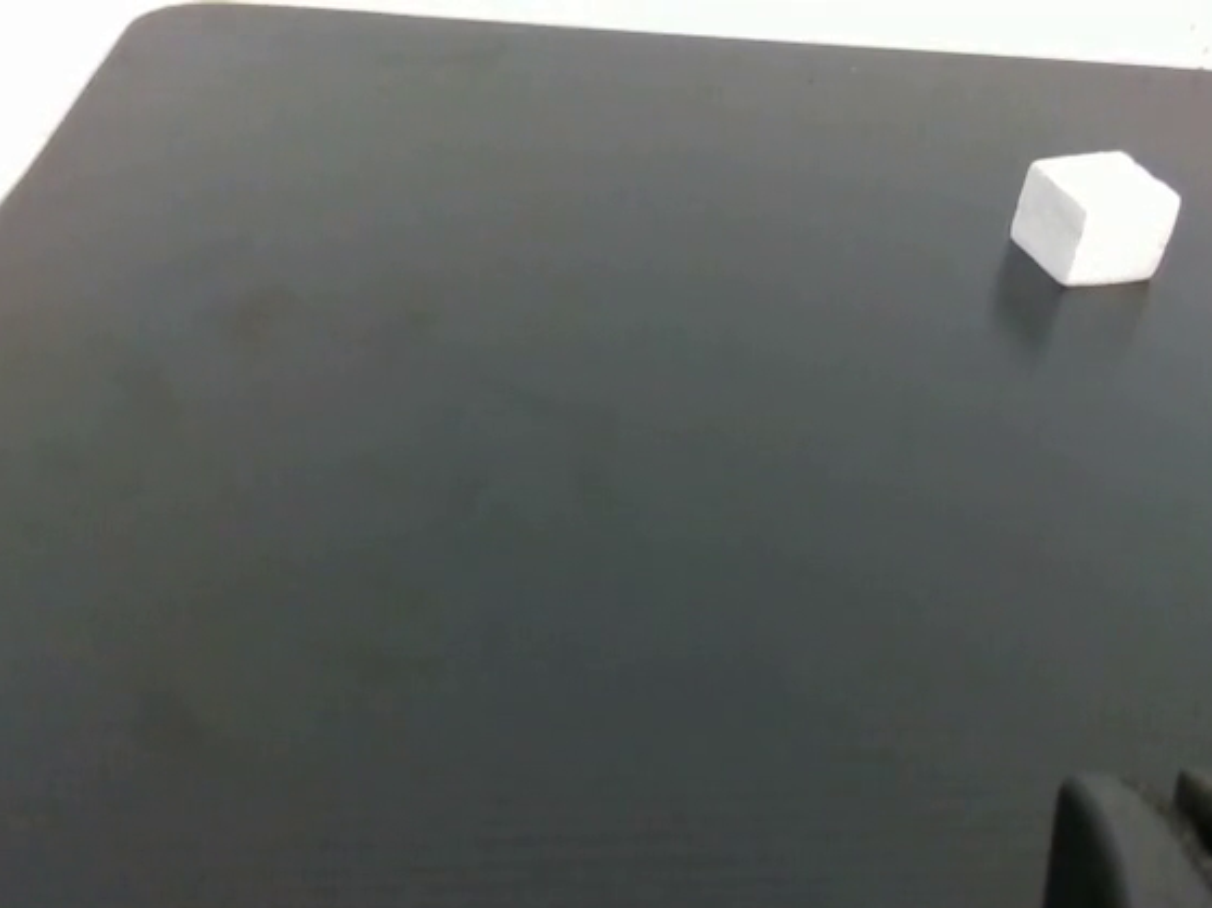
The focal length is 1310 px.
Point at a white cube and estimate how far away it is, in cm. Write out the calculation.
Location: (1098, 217)
Edges: (1013, 219), (1176, 219)
Size in pixels = 1176 − 1013 = 163 px
Real size ≈ 4.9 cm
Distance from the camera = focal length × real size / size in pixels = 1310 × 4.9 / 163 = 39.4 cm
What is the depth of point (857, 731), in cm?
25.7
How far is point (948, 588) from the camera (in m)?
0.293
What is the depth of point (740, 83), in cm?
52.4
